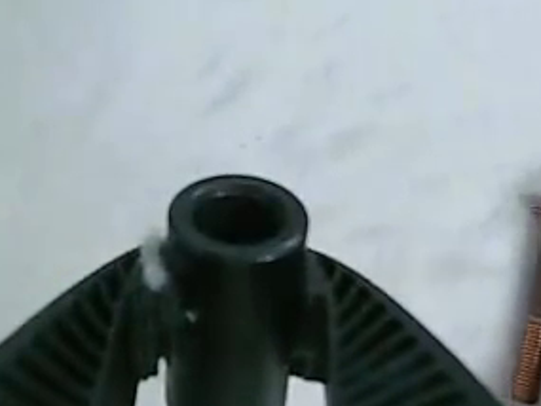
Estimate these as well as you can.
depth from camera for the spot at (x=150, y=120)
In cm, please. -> Somewhere near 31.3 centimeters.
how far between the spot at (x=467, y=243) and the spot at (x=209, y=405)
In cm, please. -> 19.4 centimeters or so.
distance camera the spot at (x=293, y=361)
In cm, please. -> 13.2 centimeters, roughly.
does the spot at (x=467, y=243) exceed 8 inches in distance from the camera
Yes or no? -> yes
